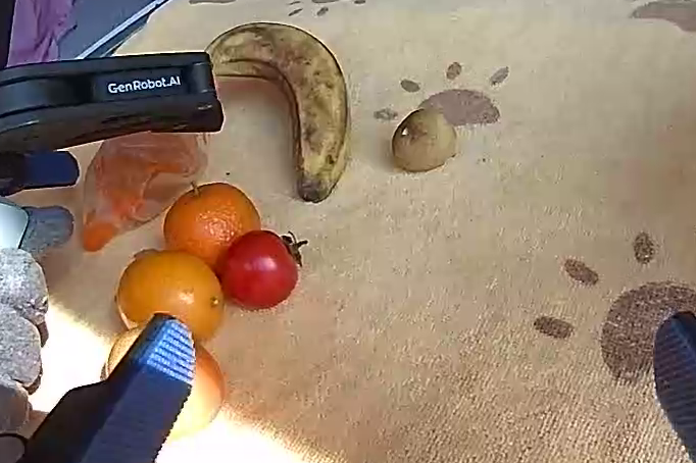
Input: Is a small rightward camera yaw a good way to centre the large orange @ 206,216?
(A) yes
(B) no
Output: B
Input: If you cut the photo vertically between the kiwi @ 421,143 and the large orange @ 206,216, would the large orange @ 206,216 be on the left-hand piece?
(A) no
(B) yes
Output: B
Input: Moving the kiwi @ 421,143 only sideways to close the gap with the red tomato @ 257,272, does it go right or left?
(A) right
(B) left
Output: B
